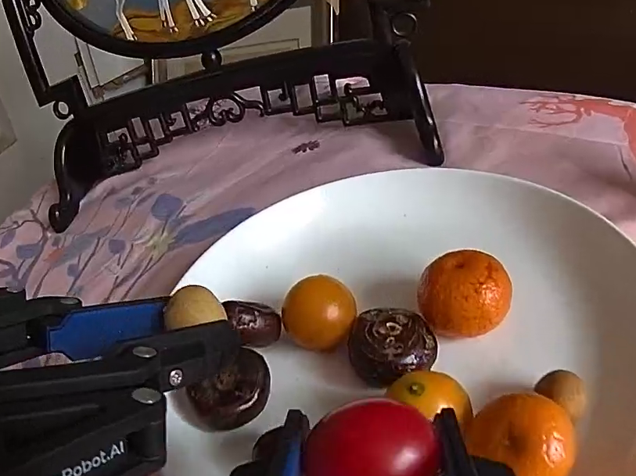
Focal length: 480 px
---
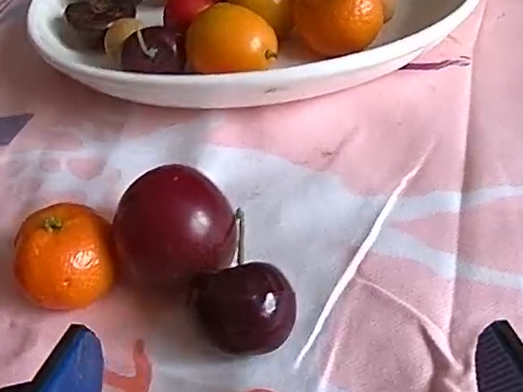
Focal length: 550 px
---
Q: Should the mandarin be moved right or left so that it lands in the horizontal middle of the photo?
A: right
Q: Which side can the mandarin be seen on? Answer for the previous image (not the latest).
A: right
